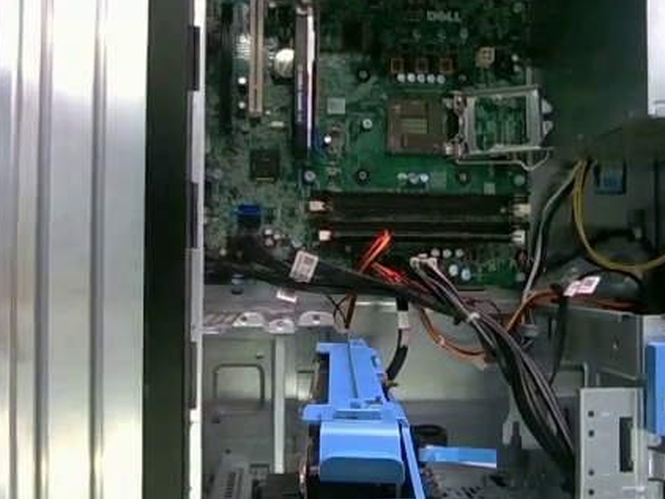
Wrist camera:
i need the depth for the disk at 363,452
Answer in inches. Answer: 5.0
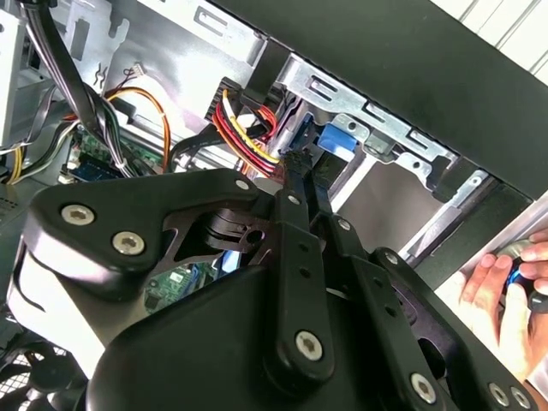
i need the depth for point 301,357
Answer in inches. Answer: 2.4
